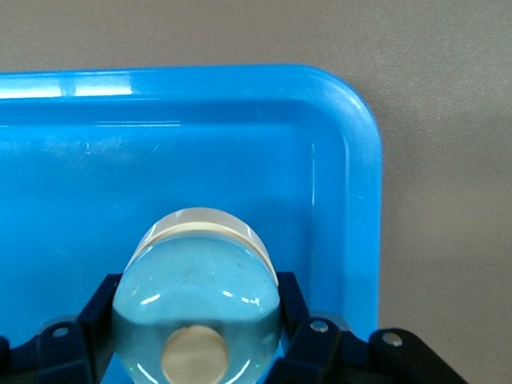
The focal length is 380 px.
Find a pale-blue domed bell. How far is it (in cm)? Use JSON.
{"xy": [199, 297], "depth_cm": 11.3}
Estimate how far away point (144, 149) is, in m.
0.189
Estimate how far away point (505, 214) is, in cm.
17.0
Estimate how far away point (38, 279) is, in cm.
20.5
